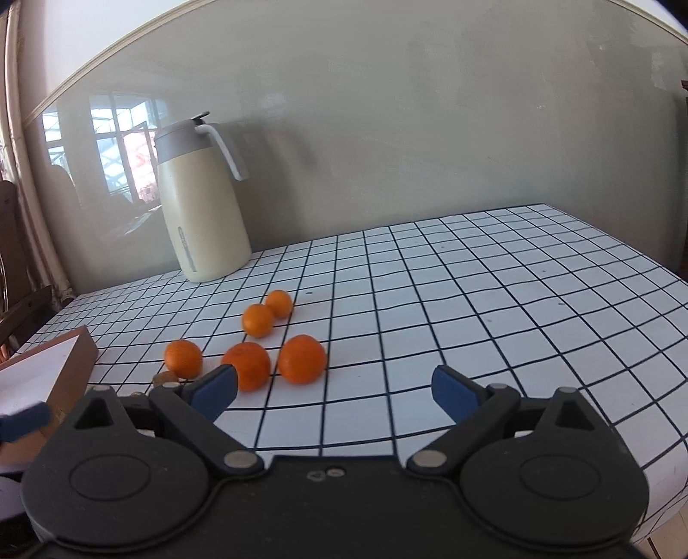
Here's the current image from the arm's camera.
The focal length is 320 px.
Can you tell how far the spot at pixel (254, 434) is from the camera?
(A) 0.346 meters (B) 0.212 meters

(B) 0.212 meters

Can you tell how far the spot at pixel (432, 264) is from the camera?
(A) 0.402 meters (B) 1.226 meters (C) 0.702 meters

(A) 0.402 meters

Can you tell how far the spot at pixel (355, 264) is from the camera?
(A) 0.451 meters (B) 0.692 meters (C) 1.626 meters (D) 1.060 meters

(A) 0.451 meters

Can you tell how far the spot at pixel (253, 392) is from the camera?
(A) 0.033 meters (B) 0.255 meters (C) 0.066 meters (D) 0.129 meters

(B) 0.255 meters

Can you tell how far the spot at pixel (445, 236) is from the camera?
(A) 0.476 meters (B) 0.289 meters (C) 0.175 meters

(A) 0.476 meters

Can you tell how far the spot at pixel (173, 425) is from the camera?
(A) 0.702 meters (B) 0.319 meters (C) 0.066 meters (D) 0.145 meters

(C) 0.066 meters

